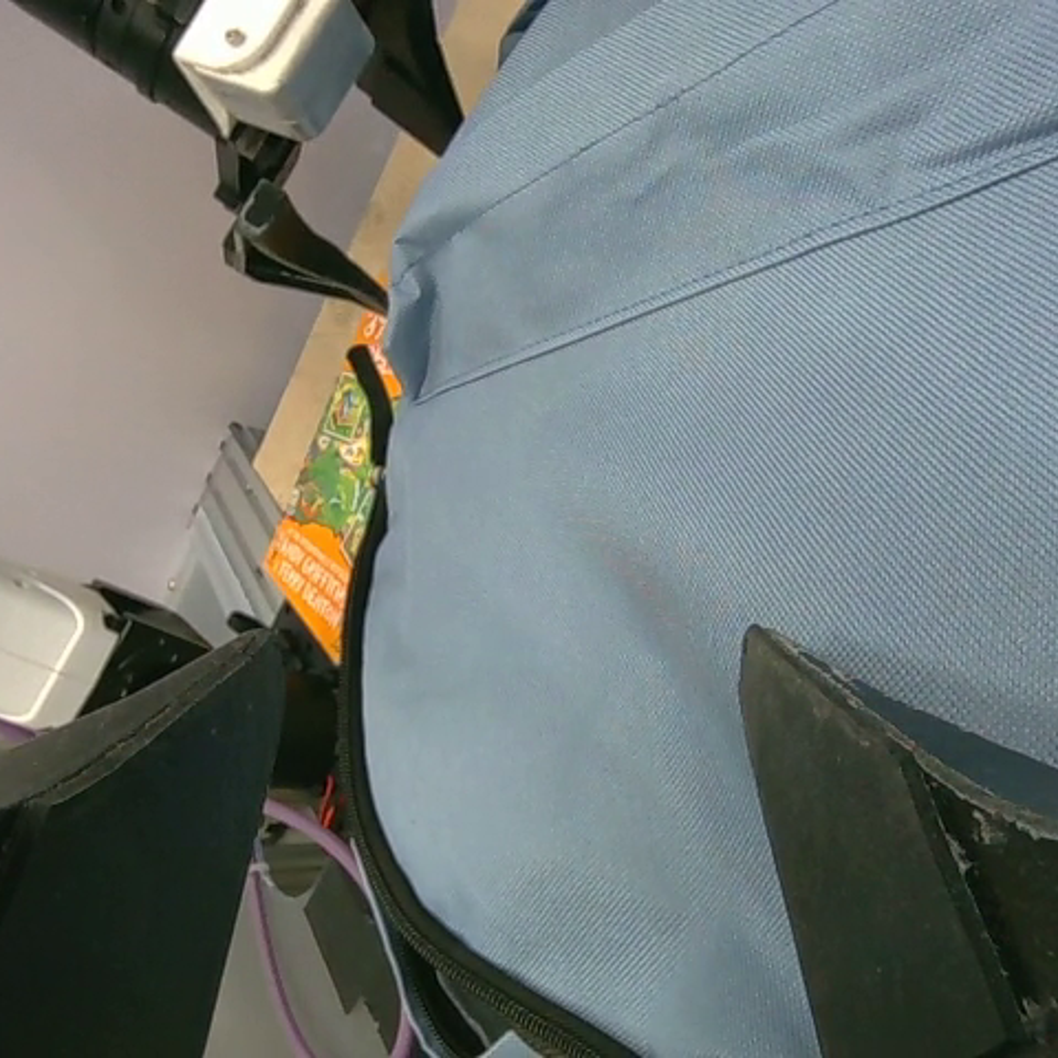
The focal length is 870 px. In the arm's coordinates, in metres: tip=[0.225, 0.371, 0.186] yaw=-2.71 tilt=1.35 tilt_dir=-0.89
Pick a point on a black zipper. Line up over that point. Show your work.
Black zipper: at (426, 948)
Going straight down, the gripper lands at: (720, 692)
Error right in the image: about -0.095 m
Error up in the image: about -0.055 m
Image right, in the arm's axes = (cos(yaw), sin(yaw)) = (cos(-2.71), sin(-2.71)) = (-0.908, -0.418)
Image up, in the arm's axes = (-sin(yaw), cos(yaw)) = (0.418, -0.908)
Move = error right * image right + error up * image up = -0.095 * (-0.908, -0.418) + (-0.055) * (0.418, -0.908) = (0.063, 0.090) m
New position = tip + move = (0.225, 0.371) + (0.063, 0.090) = (0.288, 0.461) m
Distance to move = sqrt(0.063^2 + 0.090^2) = 0.110 m
Lined up before the move (within 0.02 m)? 0.110 >= 0.02, so no
